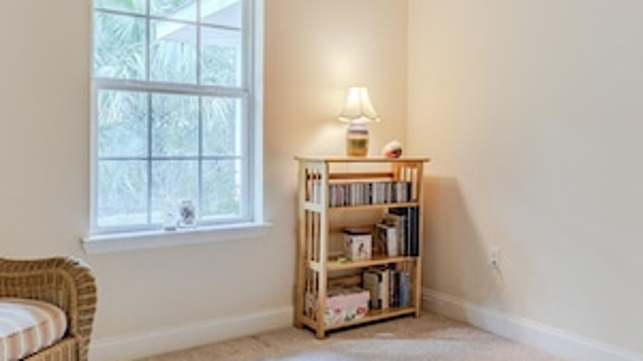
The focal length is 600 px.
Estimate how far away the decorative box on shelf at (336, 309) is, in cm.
339.3
